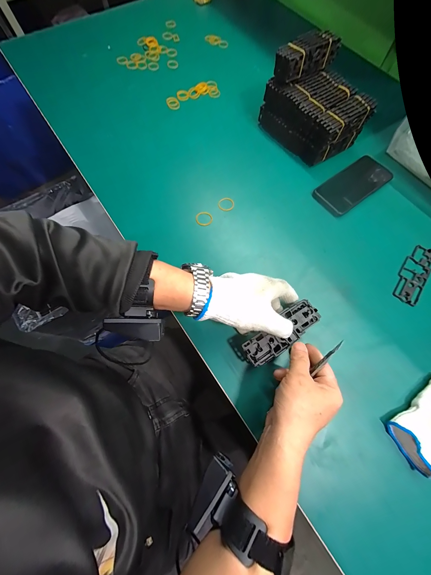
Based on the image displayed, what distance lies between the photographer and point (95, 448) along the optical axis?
234mm

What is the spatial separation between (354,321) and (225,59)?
0.766 metres

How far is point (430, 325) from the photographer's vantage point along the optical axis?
37.4 cm

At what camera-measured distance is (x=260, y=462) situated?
247mm

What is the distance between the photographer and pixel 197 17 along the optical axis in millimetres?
717

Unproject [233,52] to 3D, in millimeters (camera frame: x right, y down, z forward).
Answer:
(53, -673, 652)

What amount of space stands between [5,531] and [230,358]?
0.272 metres

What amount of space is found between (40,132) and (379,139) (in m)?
1.408

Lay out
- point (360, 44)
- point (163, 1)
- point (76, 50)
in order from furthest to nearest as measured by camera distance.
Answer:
point (360, 44) → point (163, 1) → point (76, 50)

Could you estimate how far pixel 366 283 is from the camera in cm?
40.8

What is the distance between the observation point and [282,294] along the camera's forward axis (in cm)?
33.6

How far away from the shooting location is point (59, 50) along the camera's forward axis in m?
0.593

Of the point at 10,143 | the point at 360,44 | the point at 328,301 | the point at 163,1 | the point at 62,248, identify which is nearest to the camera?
the point at 62,248

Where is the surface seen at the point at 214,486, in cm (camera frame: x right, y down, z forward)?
(-0.1, 21.8, 25.0)

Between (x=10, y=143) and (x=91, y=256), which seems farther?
(x=10, y=143)

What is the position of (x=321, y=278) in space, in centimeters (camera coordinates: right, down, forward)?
(19.3, -1.7, 41.3)

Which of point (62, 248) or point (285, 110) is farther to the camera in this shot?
point (285, 110)

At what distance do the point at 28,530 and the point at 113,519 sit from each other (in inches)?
4.75

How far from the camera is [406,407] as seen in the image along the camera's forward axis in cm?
33.3

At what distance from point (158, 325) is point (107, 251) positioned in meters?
0.103

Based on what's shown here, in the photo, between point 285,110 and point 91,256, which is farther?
point 285,110

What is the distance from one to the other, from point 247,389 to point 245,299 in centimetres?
14.8

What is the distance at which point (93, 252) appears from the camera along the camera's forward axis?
9.41 inches
